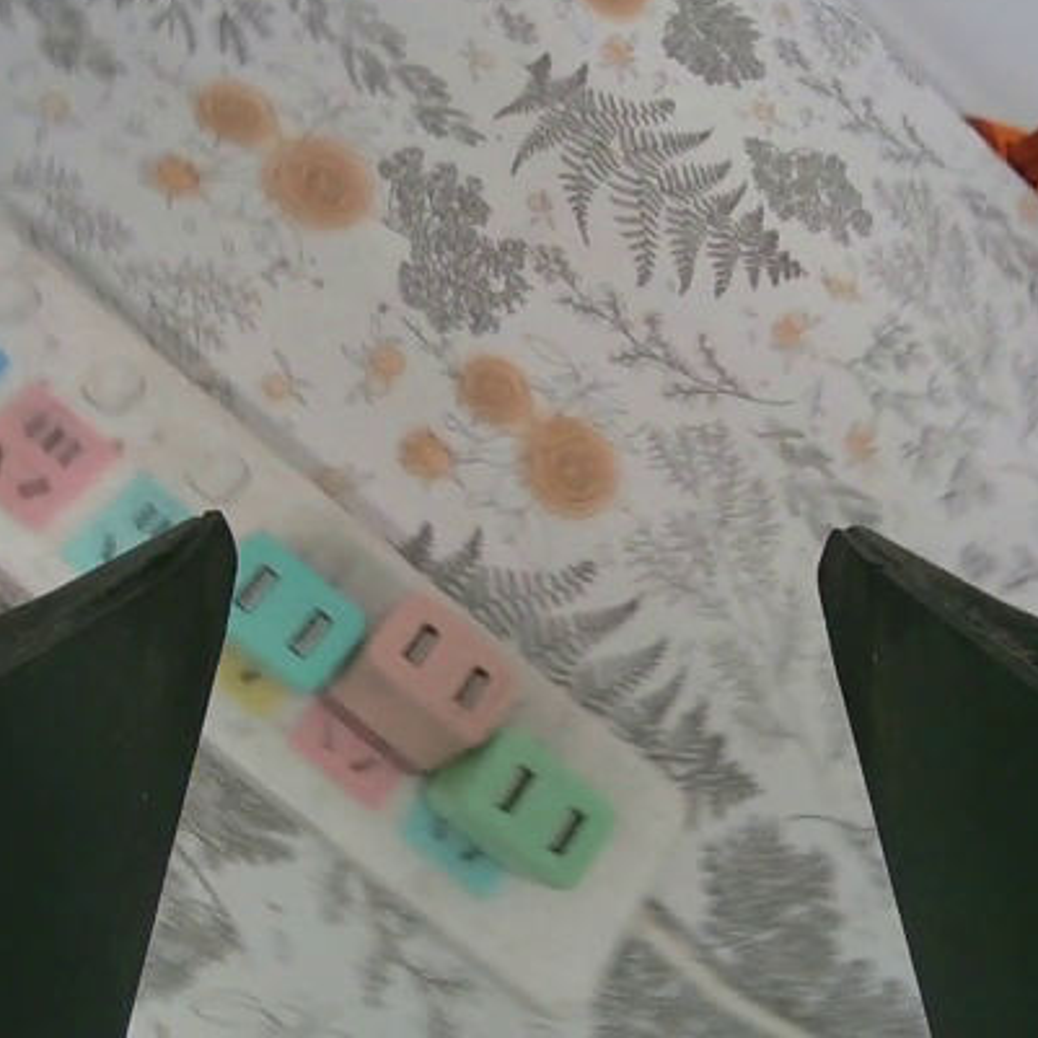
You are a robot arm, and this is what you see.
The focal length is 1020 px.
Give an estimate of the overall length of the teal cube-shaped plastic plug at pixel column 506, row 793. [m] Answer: 0.044 metres.
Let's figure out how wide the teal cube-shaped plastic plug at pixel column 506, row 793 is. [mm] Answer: 29 millimetres.
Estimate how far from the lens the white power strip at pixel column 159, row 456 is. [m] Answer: 0.310 metres.
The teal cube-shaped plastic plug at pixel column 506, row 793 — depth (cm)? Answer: 26.3 centimetres.
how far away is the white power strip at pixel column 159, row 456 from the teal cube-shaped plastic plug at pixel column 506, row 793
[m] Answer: 0.144 metres.
